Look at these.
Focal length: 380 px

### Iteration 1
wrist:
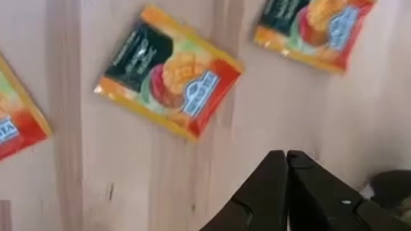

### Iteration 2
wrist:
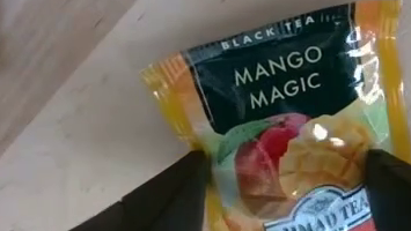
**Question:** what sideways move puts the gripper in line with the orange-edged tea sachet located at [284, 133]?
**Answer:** Left 0.4 centimeters.

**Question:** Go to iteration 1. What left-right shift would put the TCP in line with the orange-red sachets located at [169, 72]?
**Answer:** Left 6.8 centimeters.

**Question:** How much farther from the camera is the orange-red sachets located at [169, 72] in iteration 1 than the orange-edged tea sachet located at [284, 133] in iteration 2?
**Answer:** 15.5 centimeters.

